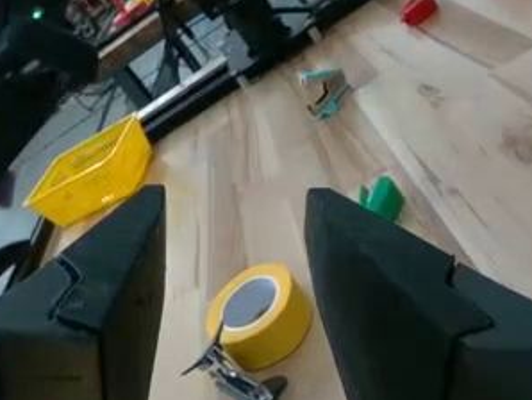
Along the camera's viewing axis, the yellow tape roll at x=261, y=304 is 35 cm out.
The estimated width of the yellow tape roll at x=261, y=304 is 6 cm.
